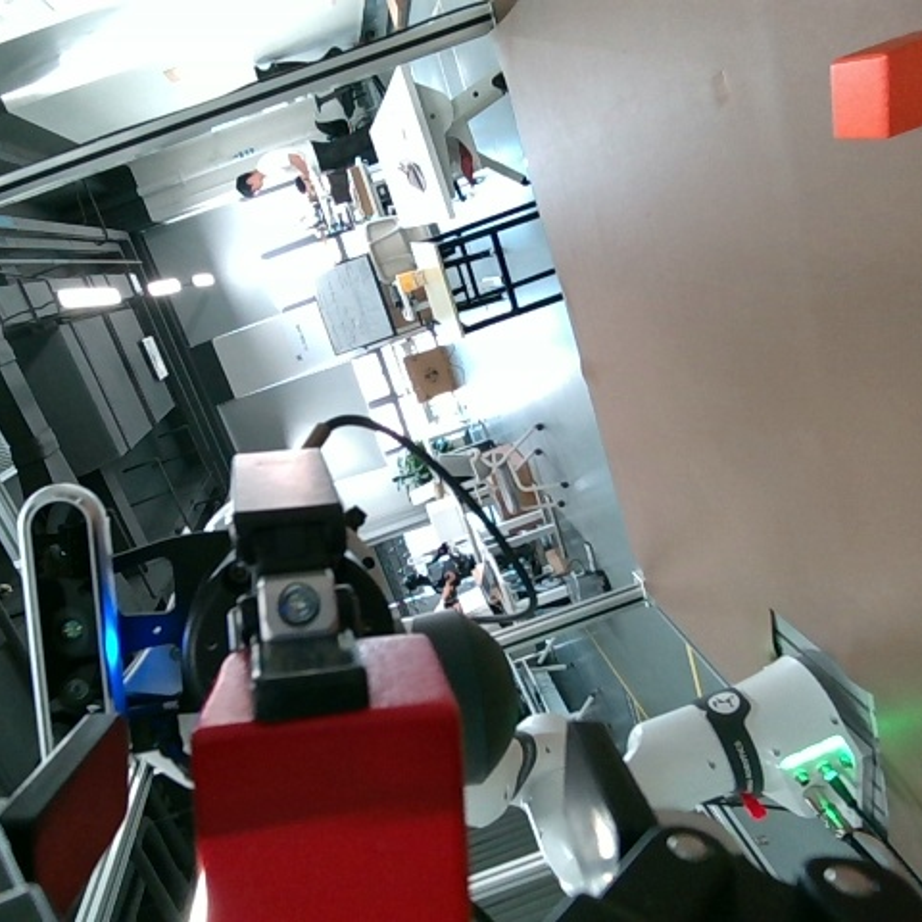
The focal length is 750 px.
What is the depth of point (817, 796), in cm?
88.9
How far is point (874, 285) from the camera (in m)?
0.588
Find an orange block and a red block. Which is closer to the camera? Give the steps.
Orange block: pixel (899, 85), depth ≈ 45.0 cm
Red block: pixel (331, 821), depth ≈ 13.4 cm
Compare the depths: 13.4 < 45.0
Closer: red block
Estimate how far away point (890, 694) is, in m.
0.774
